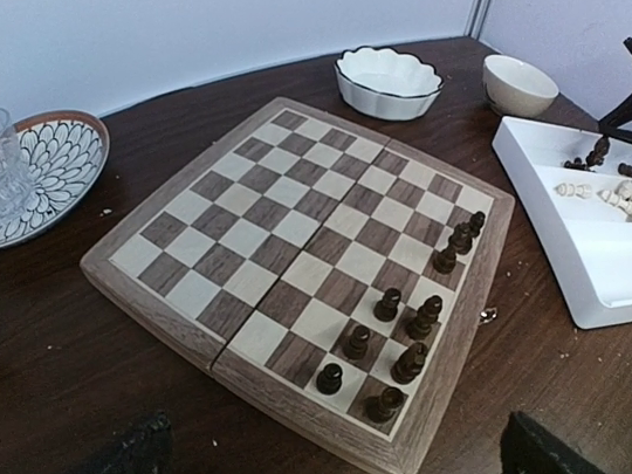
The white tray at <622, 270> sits 350 millimeters from the camera.
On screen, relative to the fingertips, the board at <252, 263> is higher.
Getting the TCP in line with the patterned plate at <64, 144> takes 313 millimeters to the left and 28 millimeters up.
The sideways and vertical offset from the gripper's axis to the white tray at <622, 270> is 309 millimeters to the right and 93 millimeters down.
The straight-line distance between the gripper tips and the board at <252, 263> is 205 millimeters.
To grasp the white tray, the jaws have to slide right.
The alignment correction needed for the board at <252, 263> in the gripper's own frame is 64 millimeters to the left and 51 millimeters down.
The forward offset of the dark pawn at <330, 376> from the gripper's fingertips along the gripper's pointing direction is 99 millimeters.
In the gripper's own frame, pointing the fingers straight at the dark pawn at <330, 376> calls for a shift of 4 millimeters to the left and 74 millimeters down.
